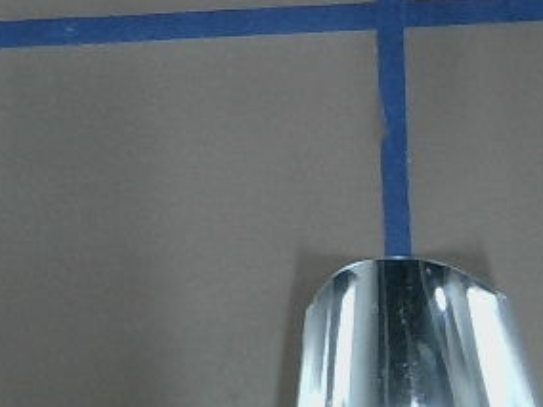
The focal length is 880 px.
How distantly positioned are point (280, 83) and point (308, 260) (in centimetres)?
6.7

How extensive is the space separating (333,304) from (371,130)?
6.5 cm

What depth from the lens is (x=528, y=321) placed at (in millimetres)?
334

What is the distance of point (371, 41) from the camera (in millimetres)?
327

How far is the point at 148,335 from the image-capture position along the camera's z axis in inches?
12.95

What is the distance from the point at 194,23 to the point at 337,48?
0.054m

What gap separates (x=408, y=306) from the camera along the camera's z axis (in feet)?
1.049

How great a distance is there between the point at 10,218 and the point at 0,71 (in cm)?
5.5

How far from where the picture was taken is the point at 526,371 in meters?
0.325

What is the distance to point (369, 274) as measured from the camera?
324 millimetres

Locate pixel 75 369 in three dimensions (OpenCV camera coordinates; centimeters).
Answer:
(-7.3, 6.2, 32.9)

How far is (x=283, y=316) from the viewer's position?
330 millimetres

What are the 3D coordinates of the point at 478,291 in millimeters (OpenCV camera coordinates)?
(74, 31, 323)

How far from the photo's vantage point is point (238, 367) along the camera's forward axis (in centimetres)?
33.1

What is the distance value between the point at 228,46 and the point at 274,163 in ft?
0.152

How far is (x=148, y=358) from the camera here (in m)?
0.329

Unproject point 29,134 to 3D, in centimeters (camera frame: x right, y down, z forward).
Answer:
(-9.0, -2.6, 32.4)

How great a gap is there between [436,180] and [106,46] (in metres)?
0.132
